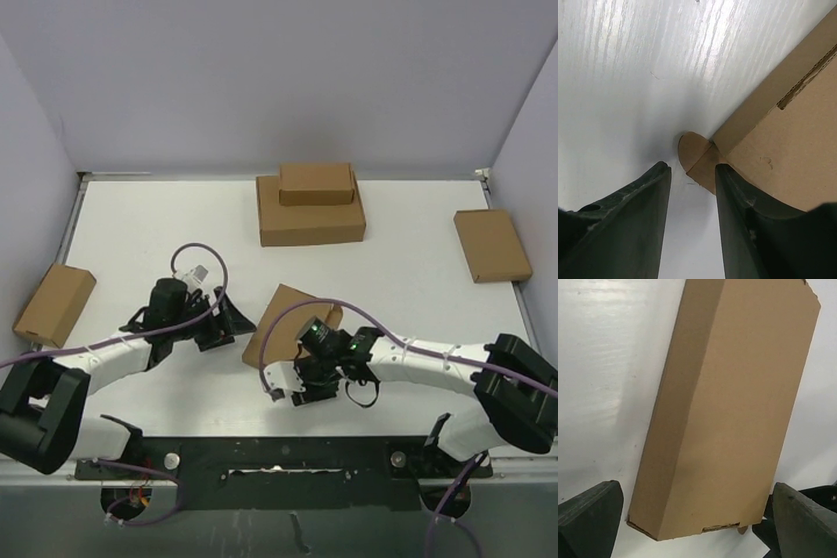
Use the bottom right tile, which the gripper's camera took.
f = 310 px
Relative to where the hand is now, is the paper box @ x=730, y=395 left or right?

right

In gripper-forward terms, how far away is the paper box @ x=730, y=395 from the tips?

approximately 0.071 m

